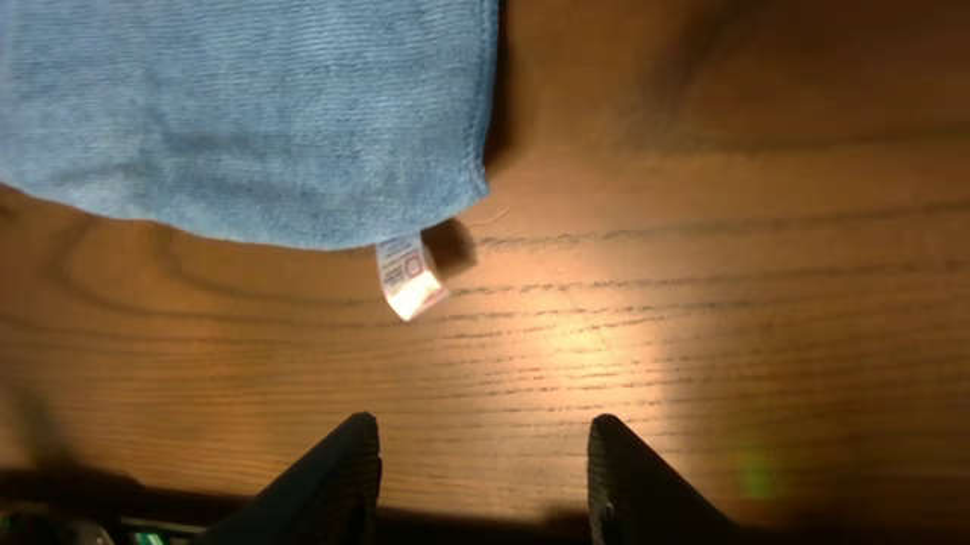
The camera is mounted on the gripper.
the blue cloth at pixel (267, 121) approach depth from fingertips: 5.1 in
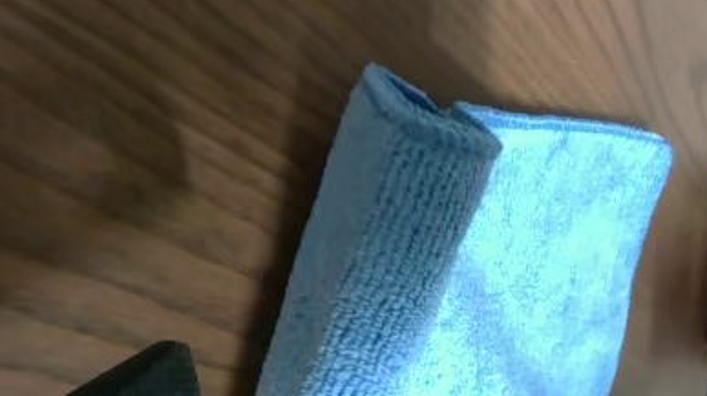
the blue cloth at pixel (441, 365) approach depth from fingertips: 2.9 in
